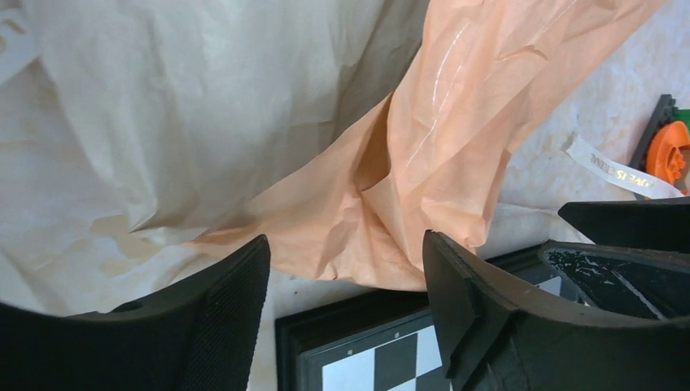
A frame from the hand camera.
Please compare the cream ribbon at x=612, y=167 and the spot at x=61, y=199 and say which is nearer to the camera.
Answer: the spot at x=61, y=199
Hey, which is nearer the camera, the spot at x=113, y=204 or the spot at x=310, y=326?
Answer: the spot at x=113, y=204
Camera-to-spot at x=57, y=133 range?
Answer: around 6.0 inches
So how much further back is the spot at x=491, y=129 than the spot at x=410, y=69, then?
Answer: around 2.2 inches
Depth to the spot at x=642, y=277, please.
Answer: around 7.1 inches
